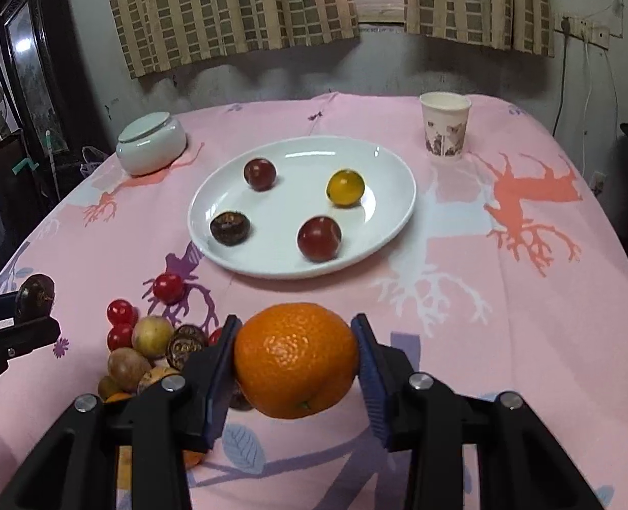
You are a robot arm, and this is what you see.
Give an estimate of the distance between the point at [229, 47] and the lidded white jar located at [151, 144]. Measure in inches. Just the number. 24.0
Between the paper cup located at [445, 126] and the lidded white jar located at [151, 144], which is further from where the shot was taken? lidded white jar
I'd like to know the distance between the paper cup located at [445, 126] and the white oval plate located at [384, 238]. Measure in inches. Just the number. 8.1
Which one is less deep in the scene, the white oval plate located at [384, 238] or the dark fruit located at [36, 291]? dark fruit
